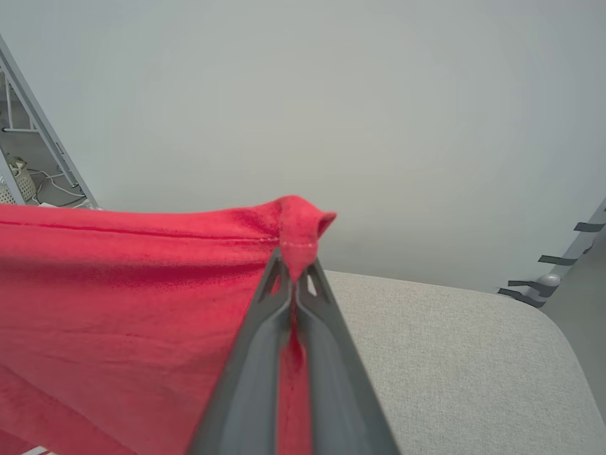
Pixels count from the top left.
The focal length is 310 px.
How far off is the spot at pixel 256,42 from the spot at pixel 440,409?
[a] 19.2 centimeters [b] 32.9 centimeters [c] 56.6 centimeters
=> [c] 56.6 centimeters
How far off is the spot at pixel 386,129 from the spot at pixel 196,19?
[a] 35.6 centimeters [b] 76.0 centimeters
=> [a] 35.6 centimeters
How far off is the spot at pixel 523,205 from the spot at pixel 555,359?
[a] 26.9 centimeters [b] 13.2 centimeters
=> [a] 26.9 centimeters
the depth at the spot at pixel 555,359?
[a] 22.9 centimeters [b] 42.4 centimeters
=> [b] 42.4 centimeters
